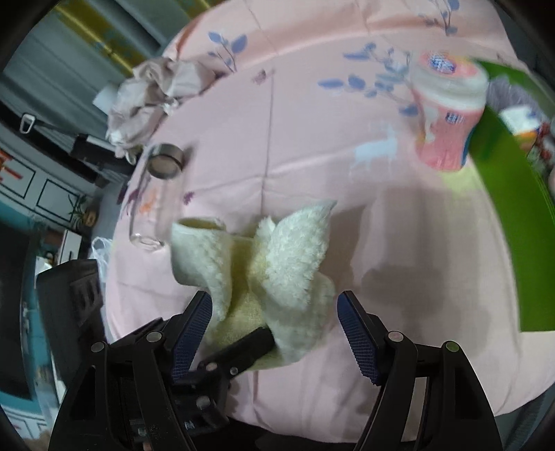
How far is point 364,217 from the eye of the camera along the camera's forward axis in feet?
0.58

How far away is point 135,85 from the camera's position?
36.8 cm

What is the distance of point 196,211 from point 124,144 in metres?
0.45

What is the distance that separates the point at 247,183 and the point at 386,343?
0.23 m

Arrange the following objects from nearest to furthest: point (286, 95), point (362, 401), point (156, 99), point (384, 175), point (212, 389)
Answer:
point (212, 389)
point (362, 401)
point (384, 175)
point (286, 95)
point (156, 99)

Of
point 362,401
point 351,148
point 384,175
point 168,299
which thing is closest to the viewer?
point 362,401

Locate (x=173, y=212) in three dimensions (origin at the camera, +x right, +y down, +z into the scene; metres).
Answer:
(-0.157, -0.037, 0.301)

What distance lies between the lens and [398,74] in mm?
211

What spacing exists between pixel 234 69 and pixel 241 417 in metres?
0.72

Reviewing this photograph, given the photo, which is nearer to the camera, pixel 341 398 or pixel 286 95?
pixel 341 398

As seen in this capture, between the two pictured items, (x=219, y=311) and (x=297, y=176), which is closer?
(x=219, y=311)

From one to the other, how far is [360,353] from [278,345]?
67mm

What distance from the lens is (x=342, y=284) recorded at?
16.6 cm

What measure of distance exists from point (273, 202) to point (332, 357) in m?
0.16

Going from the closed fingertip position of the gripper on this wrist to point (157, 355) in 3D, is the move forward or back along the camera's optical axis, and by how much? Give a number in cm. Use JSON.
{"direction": "back", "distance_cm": 6.9}

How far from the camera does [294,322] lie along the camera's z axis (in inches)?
5.13

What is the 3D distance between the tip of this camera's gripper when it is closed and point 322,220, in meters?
0.06

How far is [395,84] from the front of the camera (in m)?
0.21

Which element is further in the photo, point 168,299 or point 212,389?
point 168,299

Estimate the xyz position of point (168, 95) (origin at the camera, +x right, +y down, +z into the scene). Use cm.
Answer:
(-29.8, -39.4, 44.3)

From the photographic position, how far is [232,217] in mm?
242

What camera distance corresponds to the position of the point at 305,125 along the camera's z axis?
0.807 feet

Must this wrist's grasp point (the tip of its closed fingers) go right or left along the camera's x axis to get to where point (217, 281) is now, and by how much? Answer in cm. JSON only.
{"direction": "left", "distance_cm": 4.1}

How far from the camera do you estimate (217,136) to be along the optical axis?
322 mm

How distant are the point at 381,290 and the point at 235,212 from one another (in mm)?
174

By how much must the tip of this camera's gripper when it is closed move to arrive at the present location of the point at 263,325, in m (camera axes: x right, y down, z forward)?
(-0.010, 0.026, 0.013)

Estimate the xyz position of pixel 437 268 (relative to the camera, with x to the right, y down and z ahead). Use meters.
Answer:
(0.130, 0.025, 0.135)
